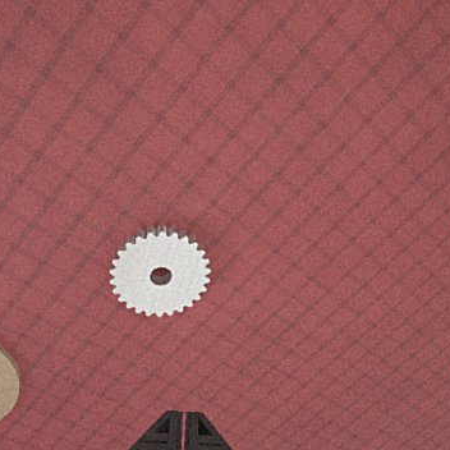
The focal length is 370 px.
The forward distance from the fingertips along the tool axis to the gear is 3 inches.
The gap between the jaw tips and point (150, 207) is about 4 inches.
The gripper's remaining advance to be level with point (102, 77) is 3 inches.
